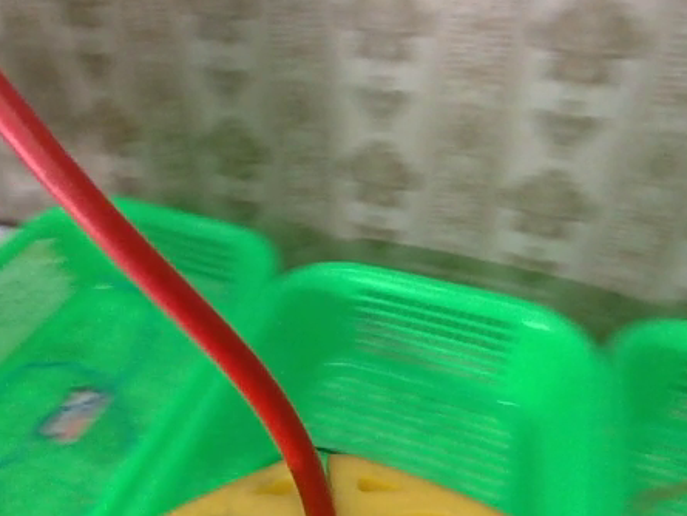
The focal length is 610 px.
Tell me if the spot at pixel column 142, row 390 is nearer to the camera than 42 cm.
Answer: no
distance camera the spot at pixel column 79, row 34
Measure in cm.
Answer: 54.0 cm
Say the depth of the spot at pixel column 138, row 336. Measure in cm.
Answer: 59.1 cm
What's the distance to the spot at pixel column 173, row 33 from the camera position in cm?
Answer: 50.7 cm
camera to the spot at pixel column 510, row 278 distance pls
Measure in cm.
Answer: 55.0 cm
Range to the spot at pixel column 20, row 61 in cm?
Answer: 58.2 cm
